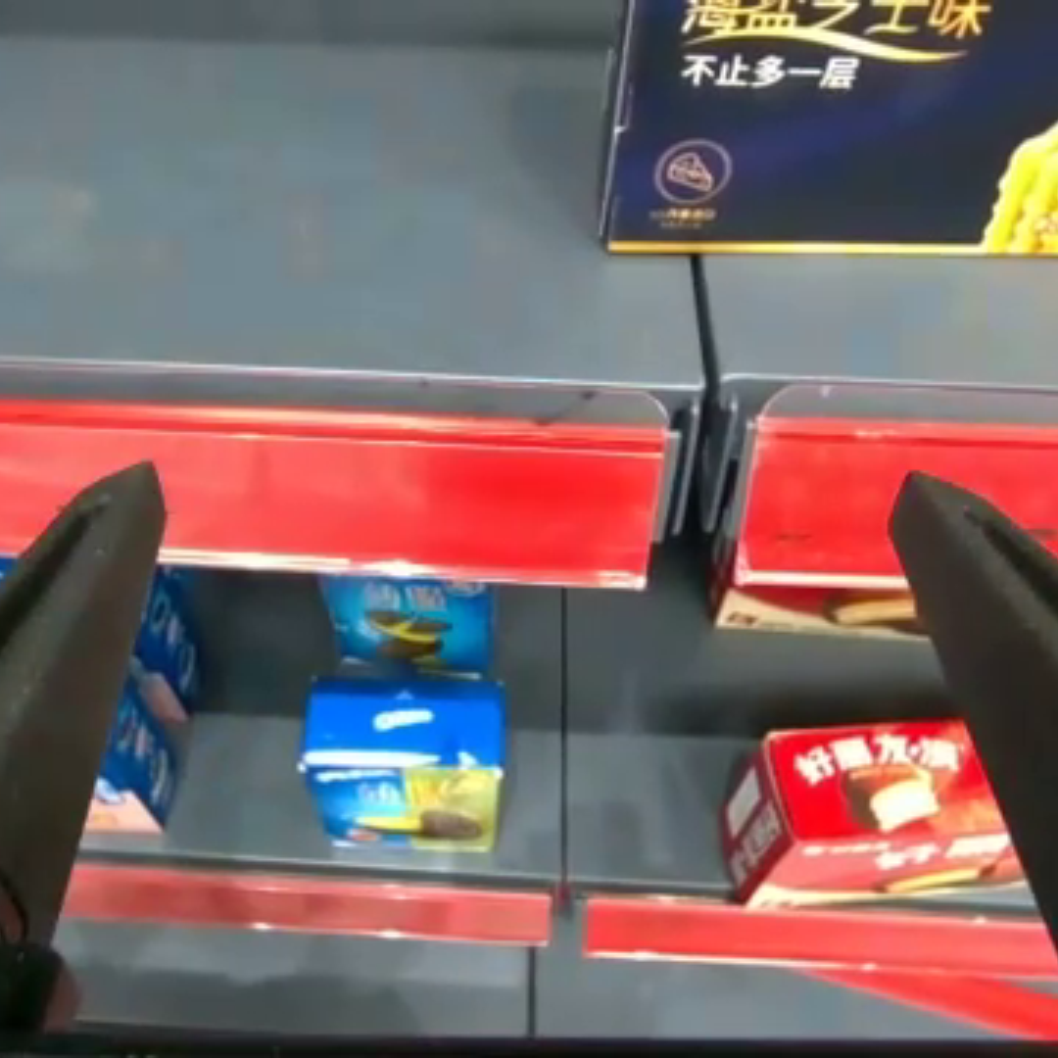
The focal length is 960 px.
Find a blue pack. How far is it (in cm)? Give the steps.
Pixel: (401, 745)
Opposite edges: (301, 758), (500, 767)
Apparent size = sqrt((500 - 301)**2 + (767 - 758)**2) = 199 px
Physical size ~ 9.6 cm
Depth = focal length * physical size / apparent size = 960 * 9.6 / 199 = 46.3 cm
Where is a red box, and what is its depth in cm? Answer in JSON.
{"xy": [859, 821], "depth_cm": 45.7}
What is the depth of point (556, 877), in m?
0.554
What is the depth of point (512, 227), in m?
0.241
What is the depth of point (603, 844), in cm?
56.2
